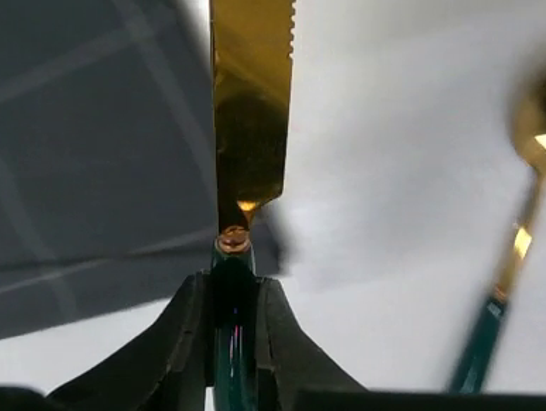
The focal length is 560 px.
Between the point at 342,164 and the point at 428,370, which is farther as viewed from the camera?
the point at 428,370

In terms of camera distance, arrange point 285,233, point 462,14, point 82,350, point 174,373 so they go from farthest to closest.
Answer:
point 82,350 → point 285,233 → point 462,14 → point 174,373

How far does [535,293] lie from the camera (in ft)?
0.79

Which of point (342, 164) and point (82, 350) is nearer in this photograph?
point (342, 164)

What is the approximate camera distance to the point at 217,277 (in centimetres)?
13.3

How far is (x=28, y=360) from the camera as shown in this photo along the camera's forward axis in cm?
29.8

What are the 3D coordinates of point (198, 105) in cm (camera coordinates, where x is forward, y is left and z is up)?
(22.2, 3.0, 4.0)

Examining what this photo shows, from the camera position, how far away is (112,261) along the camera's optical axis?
25.9cm

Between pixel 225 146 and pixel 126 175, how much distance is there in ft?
0.43

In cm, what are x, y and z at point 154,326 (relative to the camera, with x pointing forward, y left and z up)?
(10.5, 2.3, -2.3)

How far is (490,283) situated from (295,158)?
0.10 meters

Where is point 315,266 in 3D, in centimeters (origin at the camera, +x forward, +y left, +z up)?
(25.0, -1.9, -2.7)

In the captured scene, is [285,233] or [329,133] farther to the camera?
[285,233]

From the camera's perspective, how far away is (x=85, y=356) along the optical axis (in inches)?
11.49

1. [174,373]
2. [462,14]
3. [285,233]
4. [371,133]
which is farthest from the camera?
[285,233]

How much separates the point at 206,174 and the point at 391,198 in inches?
3.06

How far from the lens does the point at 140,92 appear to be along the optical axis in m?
0.22

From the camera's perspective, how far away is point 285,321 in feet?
0.36

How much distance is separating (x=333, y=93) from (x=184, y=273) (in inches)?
4.12

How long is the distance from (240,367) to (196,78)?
0.394ft

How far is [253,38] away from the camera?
4.26 inches

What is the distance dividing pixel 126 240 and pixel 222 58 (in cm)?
16.1

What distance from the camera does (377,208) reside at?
23.4 centimetres
